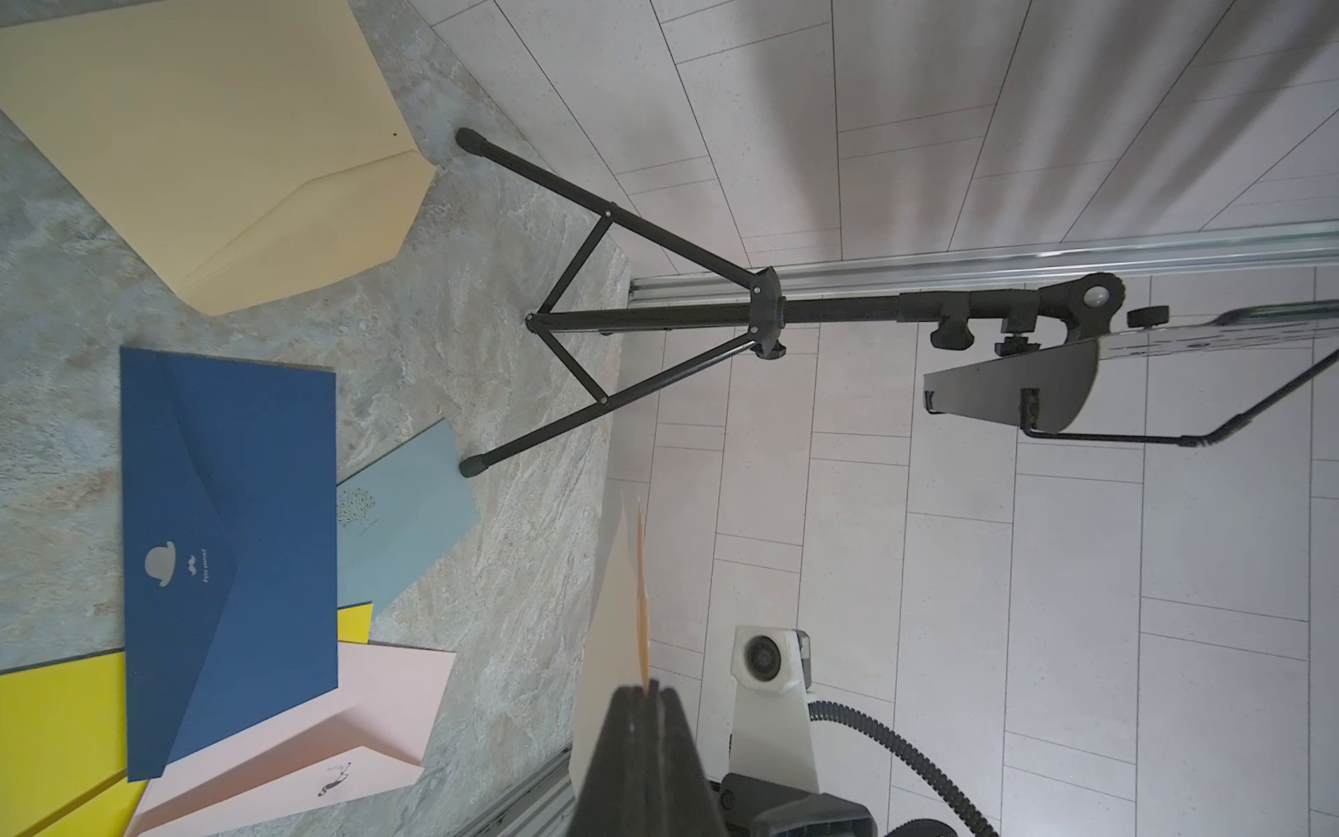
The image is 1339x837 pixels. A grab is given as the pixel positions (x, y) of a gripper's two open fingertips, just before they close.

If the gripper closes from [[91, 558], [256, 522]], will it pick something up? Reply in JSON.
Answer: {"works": true}

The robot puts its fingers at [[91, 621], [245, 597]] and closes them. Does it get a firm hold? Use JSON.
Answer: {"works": true}

